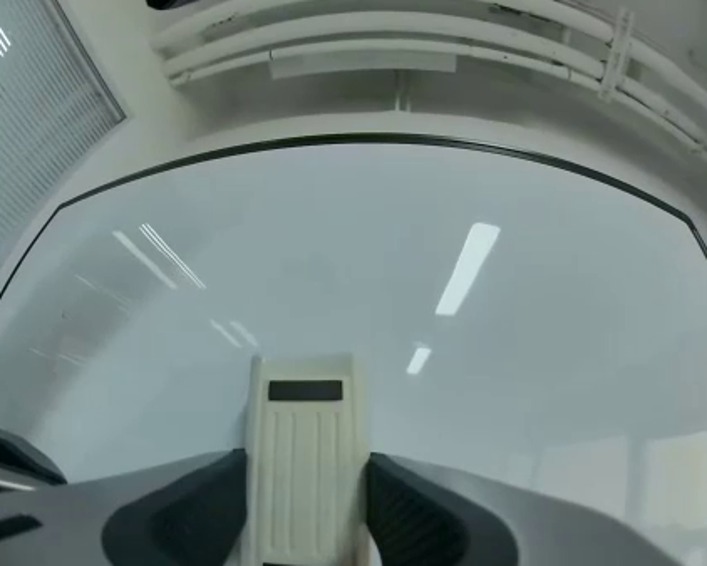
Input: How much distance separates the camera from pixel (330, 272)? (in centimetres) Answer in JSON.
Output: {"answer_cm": 18.0}
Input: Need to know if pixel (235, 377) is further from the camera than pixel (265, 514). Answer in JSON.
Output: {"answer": true}
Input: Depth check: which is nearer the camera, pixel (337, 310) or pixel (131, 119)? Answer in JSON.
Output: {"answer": "pixel (337, 310)"}
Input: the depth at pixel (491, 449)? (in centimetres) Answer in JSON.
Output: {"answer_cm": 11.0}
